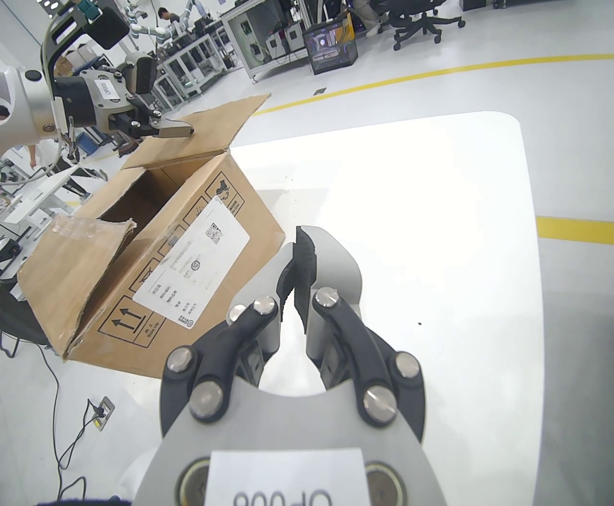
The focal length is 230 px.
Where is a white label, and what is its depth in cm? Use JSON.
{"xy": [182, 285], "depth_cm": 23.6}
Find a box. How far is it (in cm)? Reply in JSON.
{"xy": [82, 280], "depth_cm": 19.1}
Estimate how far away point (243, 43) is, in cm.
300.9
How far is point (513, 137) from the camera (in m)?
0.307
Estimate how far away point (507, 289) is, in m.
0.208
